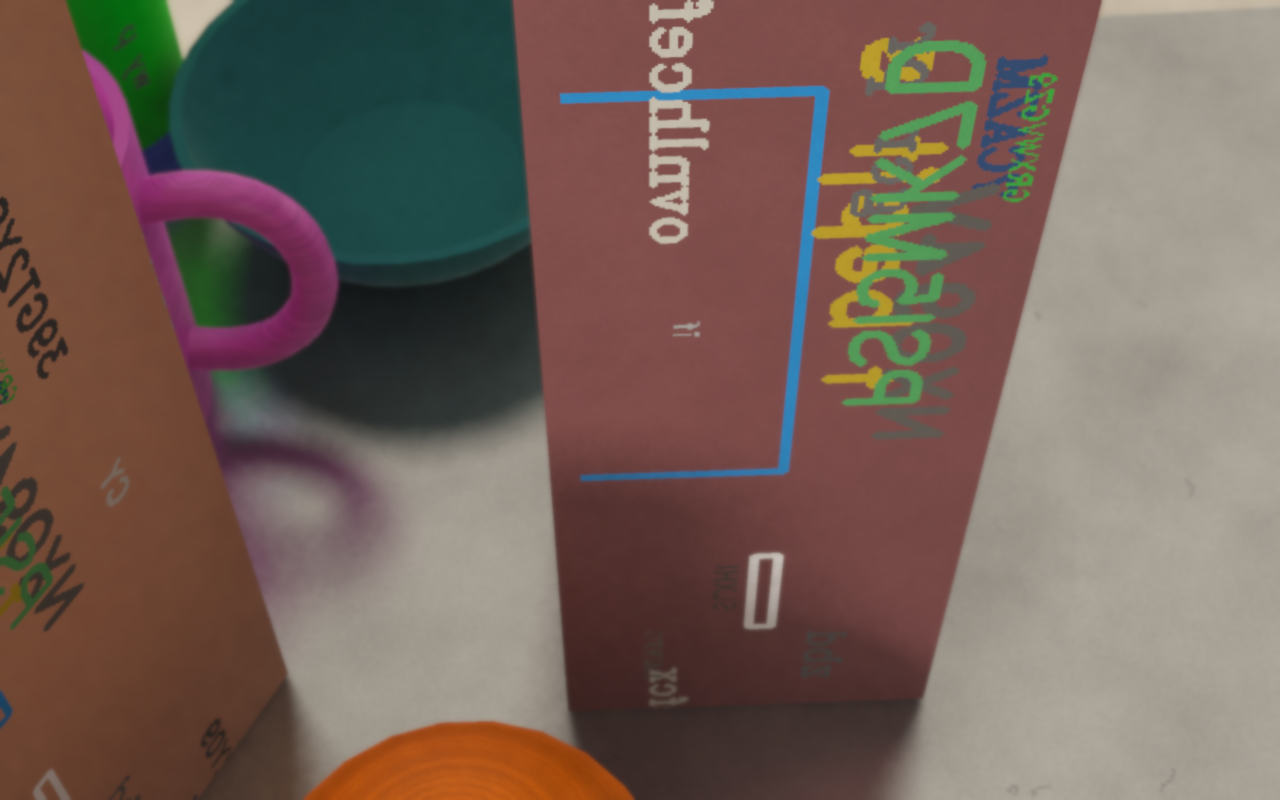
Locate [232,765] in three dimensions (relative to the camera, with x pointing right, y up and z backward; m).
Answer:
(-0.086, -0.077, -0.393)

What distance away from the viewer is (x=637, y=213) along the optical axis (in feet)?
0.89

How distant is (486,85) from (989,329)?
237mm

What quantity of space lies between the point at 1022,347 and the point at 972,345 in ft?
0.54

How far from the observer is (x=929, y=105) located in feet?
0.84

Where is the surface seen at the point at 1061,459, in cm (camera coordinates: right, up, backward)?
(10.0, -1.4, -43.8)

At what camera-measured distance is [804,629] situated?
374 mm

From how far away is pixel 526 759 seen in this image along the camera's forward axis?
32.2 cm

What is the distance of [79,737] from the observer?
0.33 m

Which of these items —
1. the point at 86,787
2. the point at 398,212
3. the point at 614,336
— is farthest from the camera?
the point at 398,212

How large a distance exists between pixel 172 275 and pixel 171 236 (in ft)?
0.23

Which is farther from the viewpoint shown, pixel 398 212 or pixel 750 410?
pixel 398 212

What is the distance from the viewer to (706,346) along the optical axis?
29.8 centimetres

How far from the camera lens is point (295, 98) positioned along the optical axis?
1.619ft

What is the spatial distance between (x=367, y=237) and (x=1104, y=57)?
8.34 inches

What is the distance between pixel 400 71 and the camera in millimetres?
503

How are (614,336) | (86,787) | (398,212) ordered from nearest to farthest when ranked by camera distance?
(614,336), (86,787), (398,212)

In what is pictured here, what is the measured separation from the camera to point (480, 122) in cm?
49.9

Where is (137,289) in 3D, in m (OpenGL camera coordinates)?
(-0.079, 0.017, -0.293)

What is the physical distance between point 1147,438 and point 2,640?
268 mm

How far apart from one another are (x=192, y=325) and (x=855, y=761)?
18.2cm

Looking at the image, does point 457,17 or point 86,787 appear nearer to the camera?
point 86,787
